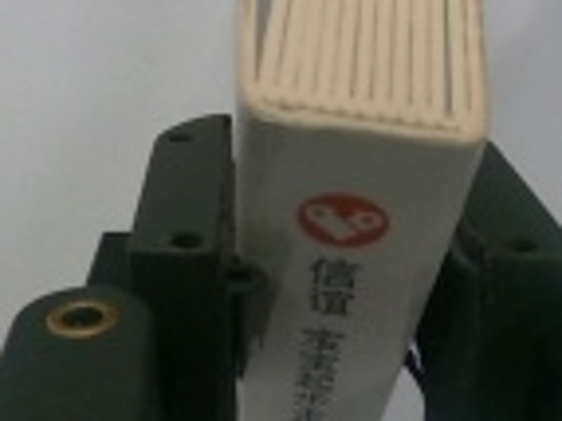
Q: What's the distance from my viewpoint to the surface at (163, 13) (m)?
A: About 0.242 metres.
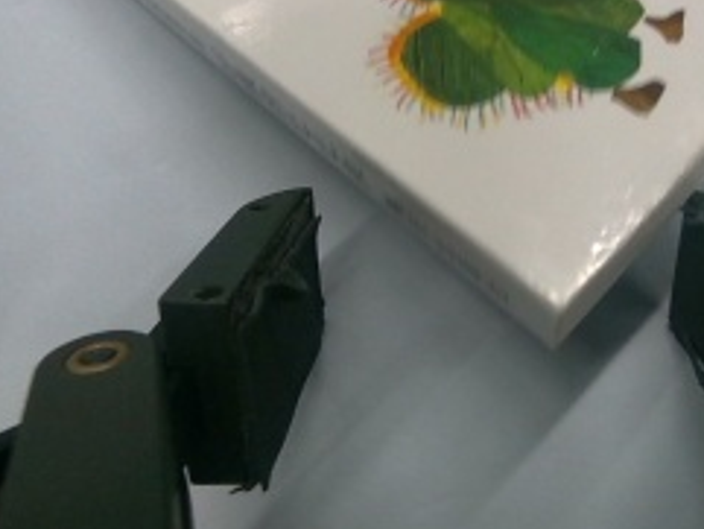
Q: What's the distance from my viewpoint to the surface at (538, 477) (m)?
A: About 0.095 metres.
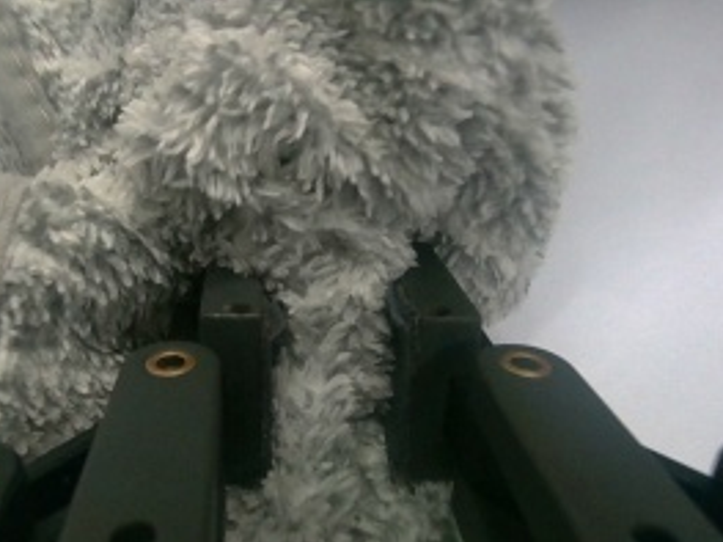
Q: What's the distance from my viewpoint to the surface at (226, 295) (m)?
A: About 0.085 metres.
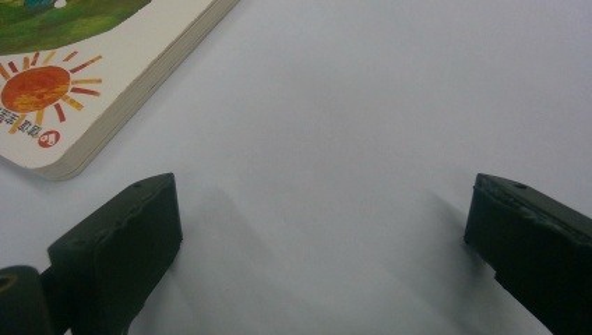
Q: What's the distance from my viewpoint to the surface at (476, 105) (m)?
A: About 0.122 metres.
